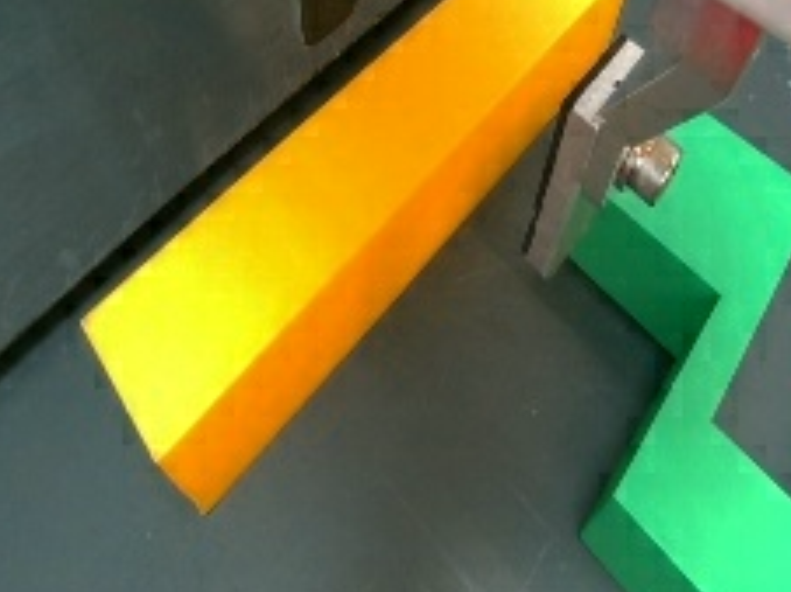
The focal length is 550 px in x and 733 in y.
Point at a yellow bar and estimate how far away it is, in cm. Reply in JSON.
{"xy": [225, 331], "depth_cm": 13.3}
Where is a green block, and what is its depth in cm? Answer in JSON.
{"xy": [733, 572], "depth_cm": 11.5}
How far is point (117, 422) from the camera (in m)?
0.161
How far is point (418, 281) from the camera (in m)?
0.182
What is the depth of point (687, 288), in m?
0.152
